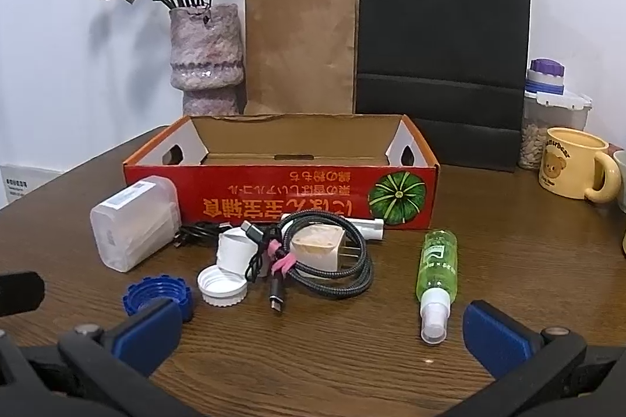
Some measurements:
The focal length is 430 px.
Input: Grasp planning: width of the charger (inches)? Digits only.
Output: 1.6
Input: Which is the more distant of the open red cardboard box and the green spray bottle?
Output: open red cardboard box
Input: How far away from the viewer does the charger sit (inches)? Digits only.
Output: 14.1
